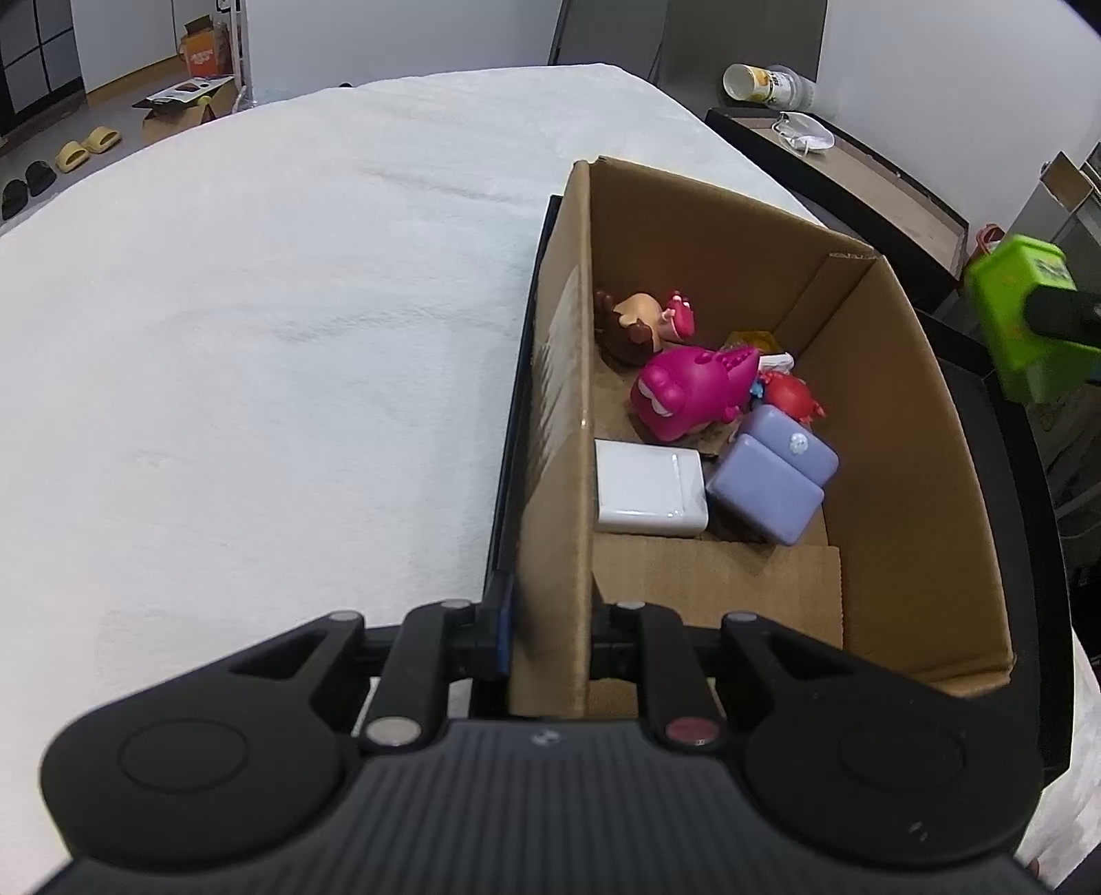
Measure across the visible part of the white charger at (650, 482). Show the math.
Actual size ≈ 3.5 cm
Endpoints: (648, 534), (653, 446)
Apparent size = √((653 - 648)² + (534 - 446)²) = 88 px
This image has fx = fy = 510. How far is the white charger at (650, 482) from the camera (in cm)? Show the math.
Distance = focal length · actual size / apparent size = 510 · 3.5 / 88 = 20.3 cm
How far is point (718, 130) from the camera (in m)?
0.469
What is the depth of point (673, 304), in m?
0.214
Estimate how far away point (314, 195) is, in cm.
28.6
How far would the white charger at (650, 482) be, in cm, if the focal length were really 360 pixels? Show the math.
Distance = focal length · actual size / apparent size = 360 · 3.5 / 88 = 14.3 cm
